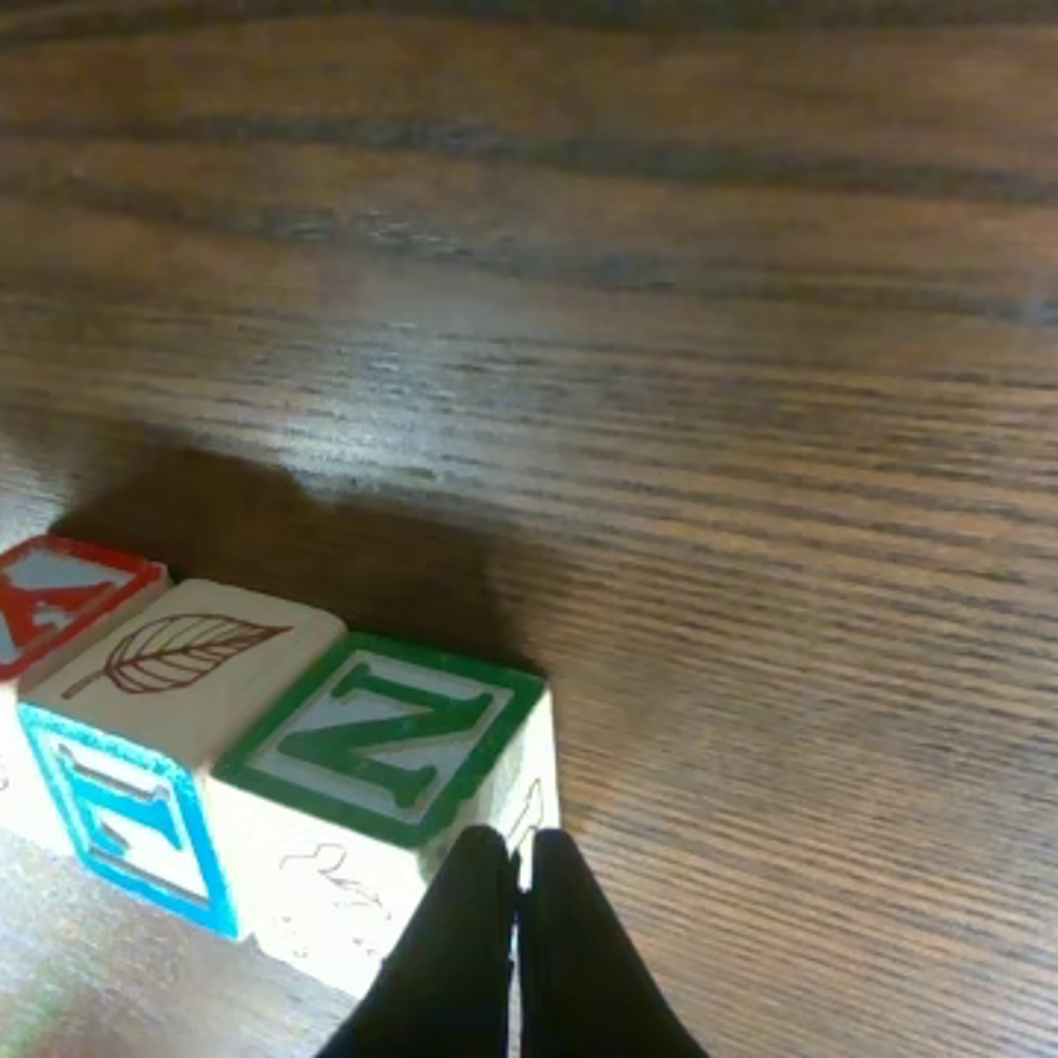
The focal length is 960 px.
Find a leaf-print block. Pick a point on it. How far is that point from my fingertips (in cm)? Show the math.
Where the fingertips would meet: at (509, 875), depth ~ 9.5 cm
Leaf-print block: at (151, 703), depth ~ 11.1 cm
Forward = object depth - fingertip depth = 11.1 - 9.5 = 1.6 cm
Right of the fingertips ~ -4.2 cm
Down from the fingertips ~ -1.4 cm
Straight-line distance = sqrt(forward**2 + right**2 + down**2) = sqrt(1.6**2 + (-4.2)**2 + (-1.4)**2) = 4.7 cm
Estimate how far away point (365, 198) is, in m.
0.097
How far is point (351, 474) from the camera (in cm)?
11.5
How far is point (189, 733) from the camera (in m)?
0.107
